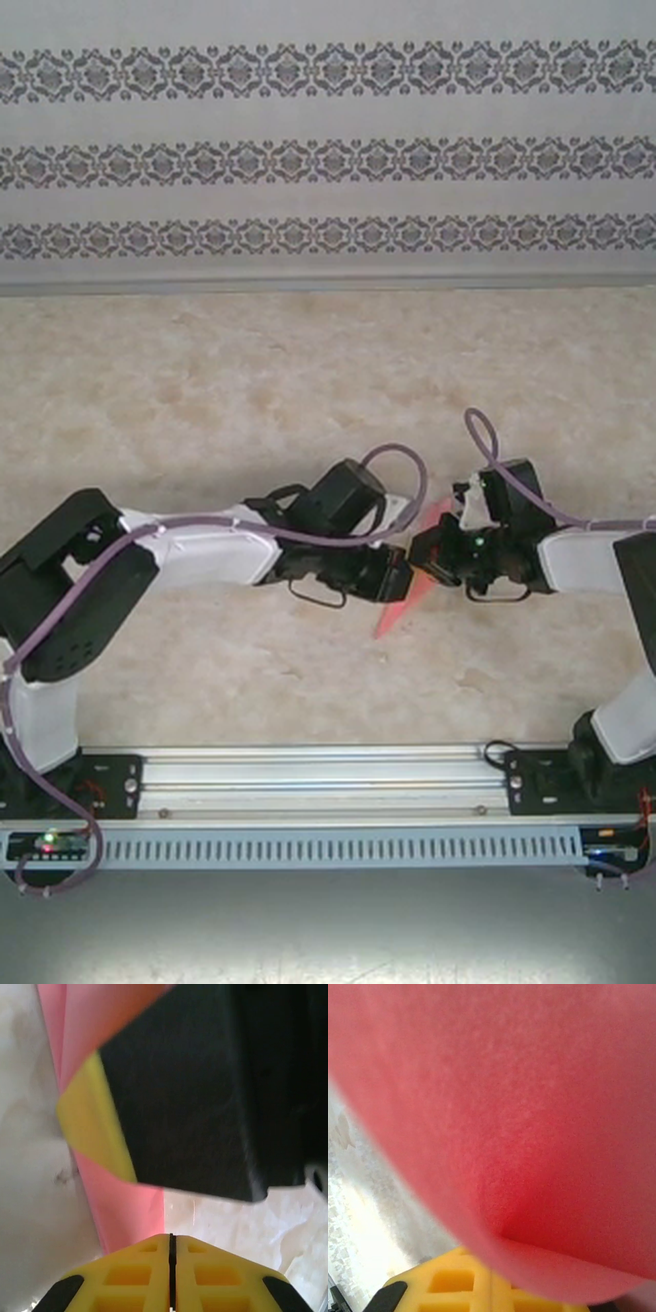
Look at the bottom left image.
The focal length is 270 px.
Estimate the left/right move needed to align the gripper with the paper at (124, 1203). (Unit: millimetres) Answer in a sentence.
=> Centering the tool tip on the paper at (124, 1203) calls for a sideways translation of 20 millimeters to the left.
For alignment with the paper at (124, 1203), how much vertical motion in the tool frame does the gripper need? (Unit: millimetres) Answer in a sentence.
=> In the gripper's frame, the paper at (124, 1203)'s up/down displacement from the approach line is 6 millimeters up.
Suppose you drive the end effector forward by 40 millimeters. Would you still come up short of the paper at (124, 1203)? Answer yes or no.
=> No
